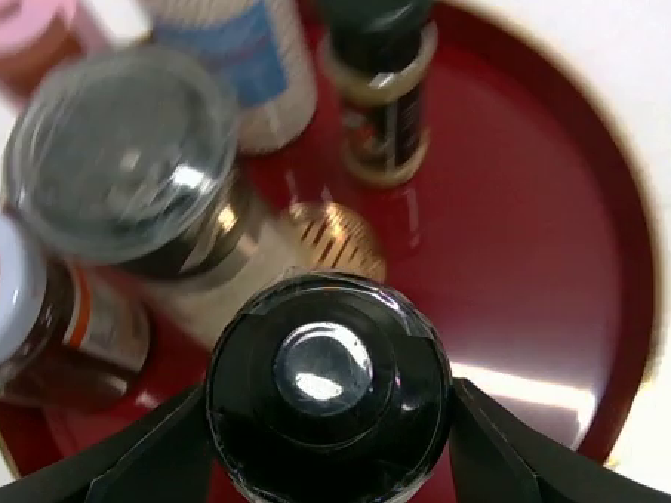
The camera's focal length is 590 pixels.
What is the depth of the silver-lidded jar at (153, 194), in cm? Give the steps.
Real size ~ 5.4 cm
Edges: (89, 262), (237, 108)
Size in the image = sqrt((237 - 89)**2 + (262 - 108)**2) = 214 px
Distance from the camera = focal length * real size / size in the image = 590 * 5.4 / 214 = 14.9 cm
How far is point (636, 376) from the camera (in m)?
0.23
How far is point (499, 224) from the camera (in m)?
0.27
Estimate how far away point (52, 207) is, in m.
0.14
